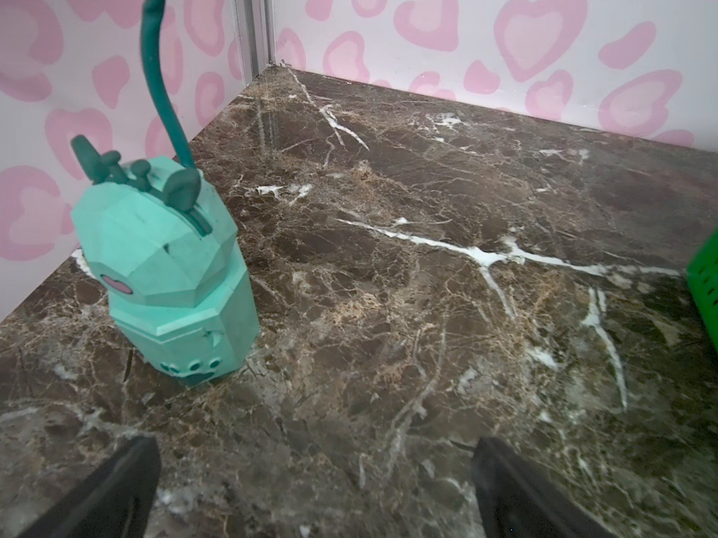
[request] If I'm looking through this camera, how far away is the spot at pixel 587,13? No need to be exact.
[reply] Close to 32 cm.
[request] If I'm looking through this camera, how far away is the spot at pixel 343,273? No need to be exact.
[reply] Close to 22 cm.
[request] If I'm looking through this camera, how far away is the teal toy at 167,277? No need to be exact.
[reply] Close to 11 cm.
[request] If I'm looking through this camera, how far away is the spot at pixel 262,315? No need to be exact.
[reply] Close to 19 cm.
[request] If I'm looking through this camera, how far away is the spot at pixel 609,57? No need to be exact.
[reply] Close to 34 cm.
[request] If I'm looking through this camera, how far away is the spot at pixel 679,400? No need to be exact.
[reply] Close to 19 cm.
